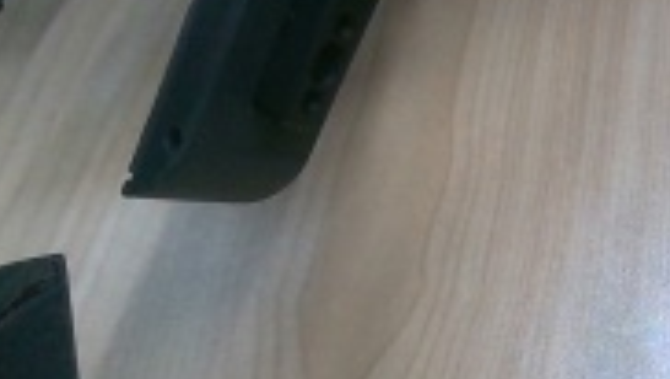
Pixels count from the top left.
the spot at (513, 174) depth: 166 millimetres
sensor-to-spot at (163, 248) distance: 162 millimetres
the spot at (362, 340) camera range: 148 millimetres
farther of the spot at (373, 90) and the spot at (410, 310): the spot at (373, 90)
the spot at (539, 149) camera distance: 170 millimetres
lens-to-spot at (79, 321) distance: 155 millimetres
